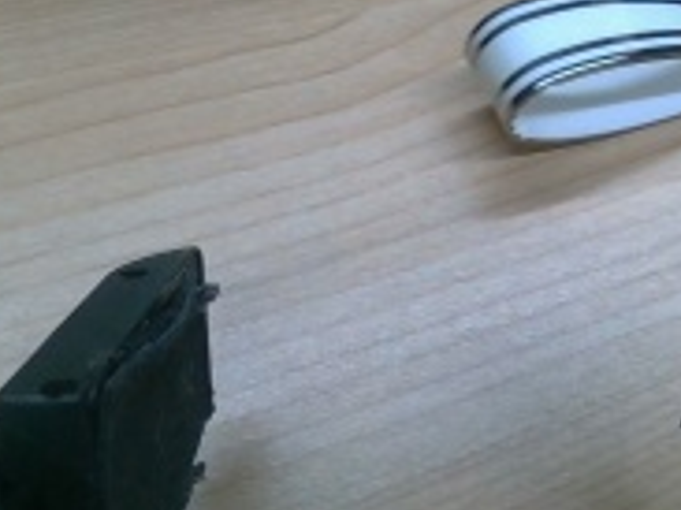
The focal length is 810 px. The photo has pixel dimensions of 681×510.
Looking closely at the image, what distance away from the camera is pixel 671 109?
0.14 meters

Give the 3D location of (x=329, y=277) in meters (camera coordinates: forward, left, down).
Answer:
(0.128, 0.002, 0.004)

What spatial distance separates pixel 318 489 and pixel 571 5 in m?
0.09

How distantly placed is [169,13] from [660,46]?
0.298ft

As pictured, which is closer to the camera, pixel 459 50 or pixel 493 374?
pixel 493 374

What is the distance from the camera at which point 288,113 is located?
14.5cm

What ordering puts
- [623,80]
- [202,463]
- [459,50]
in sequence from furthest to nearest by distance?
[459,50] > [623,80] > [202,463]

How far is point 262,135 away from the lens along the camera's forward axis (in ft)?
0.47

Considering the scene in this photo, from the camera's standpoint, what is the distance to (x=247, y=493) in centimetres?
11.0

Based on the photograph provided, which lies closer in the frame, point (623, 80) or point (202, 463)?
point (202, 463)

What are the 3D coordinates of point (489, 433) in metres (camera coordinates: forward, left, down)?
(0.115, -0.021, 0.026)

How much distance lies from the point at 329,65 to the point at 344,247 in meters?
0.04

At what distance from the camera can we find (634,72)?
0.433ft

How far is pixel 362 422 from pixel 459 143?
54 mm

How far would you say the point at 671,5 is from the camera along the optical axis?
0.441 ft

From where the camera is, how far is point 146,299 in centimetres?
8.2

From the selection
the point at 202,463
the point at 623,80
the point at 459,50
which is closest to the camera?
the point at 202,463

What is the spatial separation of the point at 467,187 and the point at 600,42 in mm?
32

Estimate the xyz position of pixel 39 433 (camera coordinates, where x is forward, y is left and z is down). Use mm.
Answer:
(66, 24, 14)

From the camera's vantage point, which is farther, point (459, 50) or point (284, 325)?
point (459, 50)

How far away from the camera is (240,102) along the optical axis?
147 millimetres

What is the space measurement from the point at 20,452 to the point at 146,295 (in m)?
0.02

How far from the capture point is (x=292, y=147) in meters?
0.14
